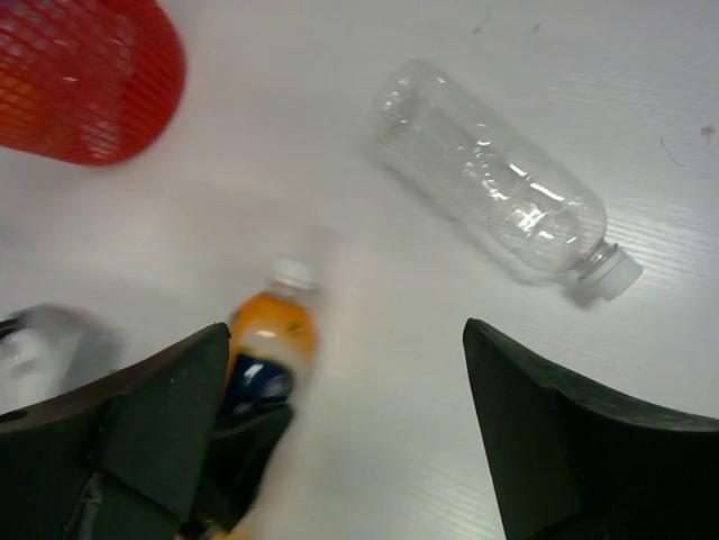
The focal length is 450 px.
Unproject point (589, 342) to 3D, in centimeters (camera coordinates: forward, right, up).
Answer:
(31.3, 16.2, -4.9)

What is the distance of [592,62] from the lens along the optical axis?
0.337 metres

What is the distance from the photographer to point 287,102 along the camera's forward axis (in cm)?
39.5

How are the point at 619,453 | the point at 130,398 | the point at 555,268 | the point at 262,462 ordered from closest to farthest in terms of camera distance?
1. the point at 619,453
2. the point at 130,398
3. the point at 262,462
4. the point at 555,268

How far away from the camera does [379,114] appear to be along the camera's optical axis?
1.222 ft

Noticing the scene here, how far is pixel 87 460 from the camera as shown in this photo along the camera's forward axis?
7.3cm

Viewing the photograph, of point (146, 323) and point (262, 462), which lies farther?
point (146, 323)

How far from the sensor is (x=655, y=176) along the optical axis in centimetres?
31.6

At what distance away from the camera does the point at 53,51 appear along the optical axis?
0.975 ft

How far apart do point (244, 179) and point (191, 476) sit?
31.6 centimetres

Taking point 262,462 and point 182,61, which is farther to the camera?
point 182,61

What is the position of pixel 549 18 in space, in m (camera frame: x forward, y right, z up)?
(0.349, 0.150, 0.202)

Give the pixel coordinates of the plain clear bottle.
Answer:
[500,191]

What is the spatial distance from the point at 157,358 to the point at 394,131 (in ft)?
0.994

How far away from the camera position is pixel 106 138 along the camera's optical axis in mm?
379

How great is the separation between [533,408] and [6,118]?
382 mm

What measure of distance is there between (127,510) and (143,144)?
0.404 m

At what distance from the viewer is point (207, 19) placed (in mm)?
427
